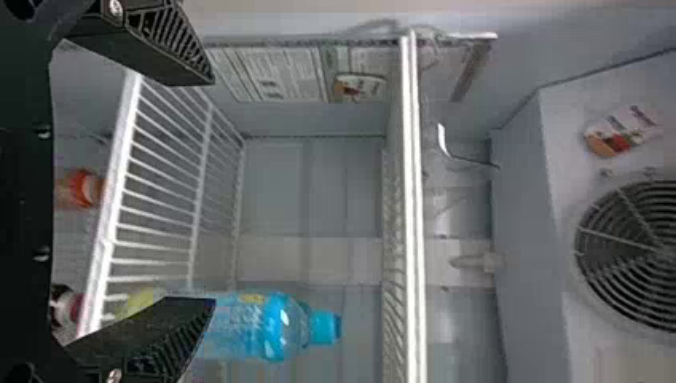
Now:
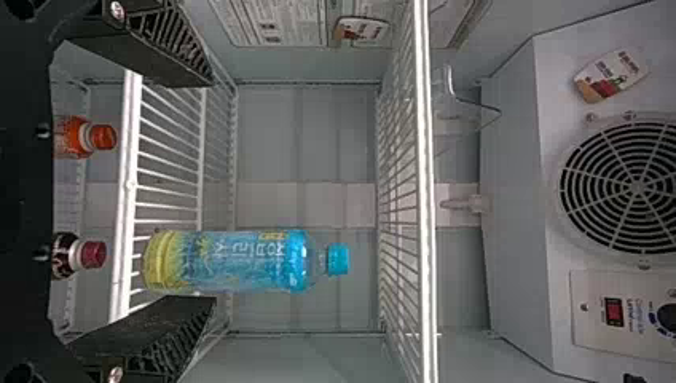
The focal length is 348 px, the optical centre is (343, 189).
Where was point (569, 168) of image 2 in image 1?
[586, 229]
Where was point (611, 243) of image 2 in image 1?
[641, 318]
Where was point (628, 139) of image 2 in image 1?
[650, 198]
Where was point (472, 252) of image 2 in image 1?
[487, 316]
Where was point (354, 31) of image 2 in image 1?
[353, 87]
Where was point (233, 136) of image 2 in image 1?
[238, 188]
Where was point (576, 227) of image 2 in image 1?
[598, 296]
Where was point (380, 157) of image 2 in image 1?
[385, 210]
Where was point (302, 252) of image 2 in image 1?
[281, 319]
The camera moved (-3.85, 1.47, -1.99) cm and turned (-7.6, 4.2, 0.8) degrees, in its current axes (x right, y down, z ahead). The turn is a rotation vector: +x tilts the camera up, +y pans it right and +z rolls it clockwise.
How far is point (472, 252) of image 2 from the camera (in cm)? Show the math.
Same point in image 1: (487, 316)
Lens distortion: small
Without the rotation = (487, 316) rotated by (7.6, -4.2, -0.8) degrees = (455, 262)
Shift in x = 455 − 472 = -17 px
Pixels from centre = 455 − 343 = 112 px
Depth = (focal length × move right − pixels from centre × move ahead) ÷ shift = (348 × (-3.85) − 112 × (-1.99)) ÷ (-17) = (-1339.8 − (-222.88)) ÷ (-17) = -1116.92 ÷ (-17) = 65.7 cm
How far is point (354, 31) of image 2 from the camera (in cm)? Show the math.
Same point in image 1: (353, 87)
Lens distortion: small
Without the rotation = (353, 87) rotated by (7.6, -4.2, -0.8) degrees = (325, 34)
Shift in x = 325 − 354 = -29 px
Pixels from centre = 325 − 343 = -18 px
Depth = (focal length × move right − pixels from centre × move ahead) ÷ shift = (348 × (-3.85) − (-18) × (-1.99)) ÷ (-29) = (-1339.8 − 35.82) ÷ (-29) = -1375.62 ÷ (-29) = 47.4 cm
